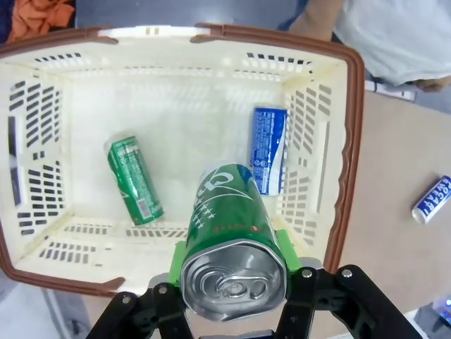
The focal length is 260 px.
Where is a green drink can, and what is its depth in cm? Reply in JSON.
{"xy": [234, 268], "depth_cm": 10.2}
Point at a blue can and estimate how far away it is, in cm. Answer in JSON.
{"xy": [434, 199], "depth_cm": 44.9}
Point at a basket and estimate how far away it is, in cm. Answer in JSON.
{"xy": [177, 86], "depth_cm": 38.4}
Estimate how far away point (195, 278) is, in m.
0.102
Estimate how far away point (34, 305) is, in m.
1.082
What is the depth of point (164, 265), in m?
0.287
